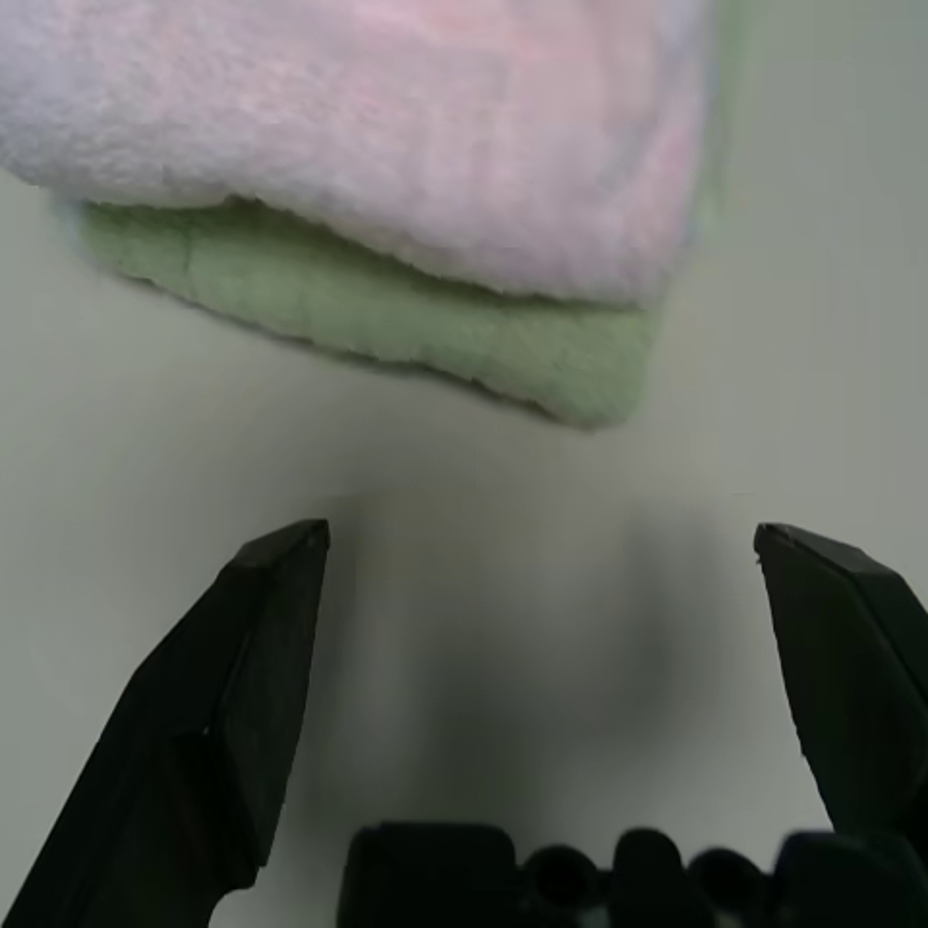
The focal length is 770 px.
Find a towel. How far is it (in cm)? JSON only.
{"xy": [250, 261], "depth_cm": 16.1}
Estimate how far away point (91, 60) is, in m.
0.12
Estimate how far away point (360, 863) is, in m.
0.06
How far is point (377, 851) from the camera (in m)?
0.06
